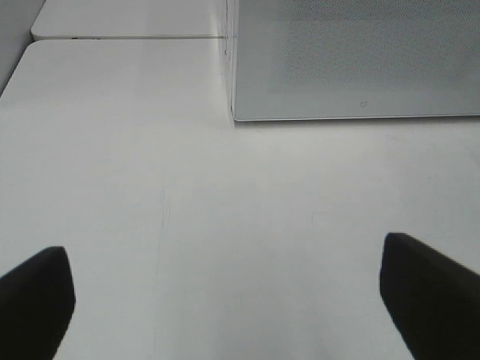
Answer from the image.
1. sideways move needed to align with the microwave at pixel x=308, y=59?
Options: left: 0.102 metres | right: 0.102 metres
right: 0.102 metres
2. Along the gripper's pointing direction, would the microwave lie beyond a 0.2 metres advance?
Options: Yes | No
Yes
